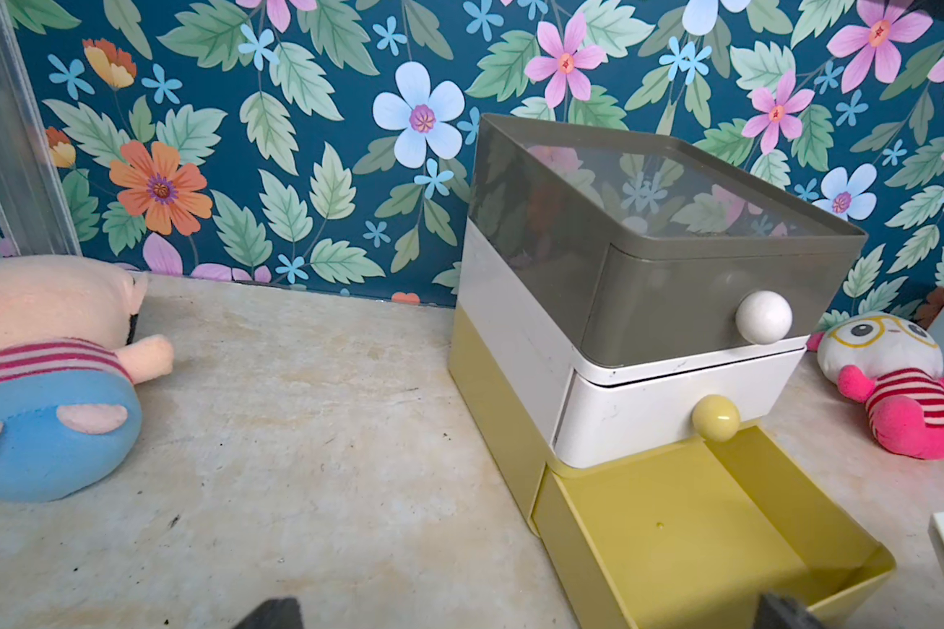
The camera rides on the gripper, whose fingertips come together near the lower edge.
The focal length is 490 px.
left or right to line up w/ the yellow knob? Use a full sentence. Relative to my fingers, the yellow knob is on my right.
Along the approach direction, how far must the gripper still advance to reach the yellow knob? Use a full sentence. Counting only the direction the gripper points, the yellow knob is ahead of the jaw tips by 0.192 m.
